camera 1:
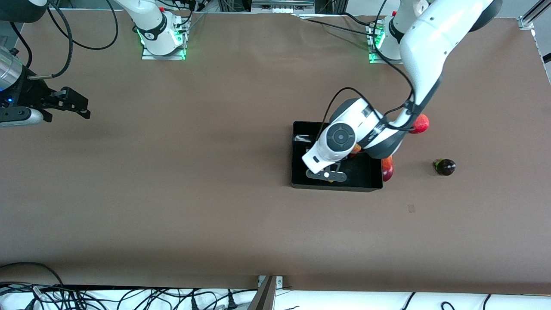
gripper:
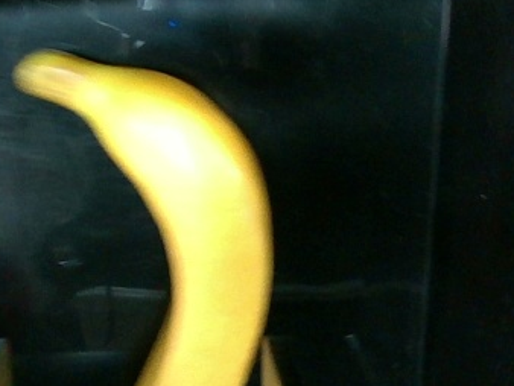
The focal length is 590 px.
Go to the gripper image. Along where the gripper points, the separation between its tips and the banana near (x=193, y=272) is 1.5 inches.
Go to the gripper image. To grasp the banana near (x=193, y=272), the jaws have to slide right.
